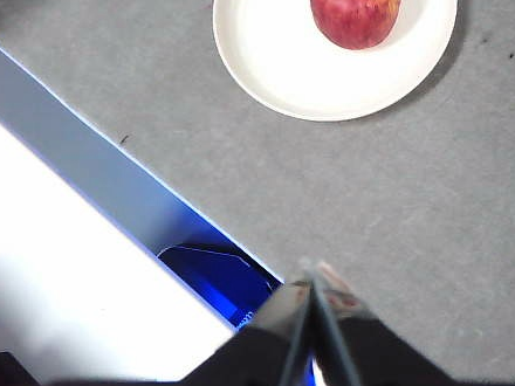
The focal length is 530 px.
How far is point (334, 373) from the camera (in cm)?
9.8
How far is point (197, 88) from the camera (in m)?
0.458
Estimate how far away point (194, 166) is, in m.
0.440
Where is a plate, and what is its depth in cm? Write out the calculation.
Location: (274, 49)
Endpoints: (213, 9), (455, 9)
Size in the image = 455 - 213 = 242 px
True size: about 20.5 cm
Depth = focal length * true size / size in the image = 530 * 20.5 / 242 = 44.9 cm
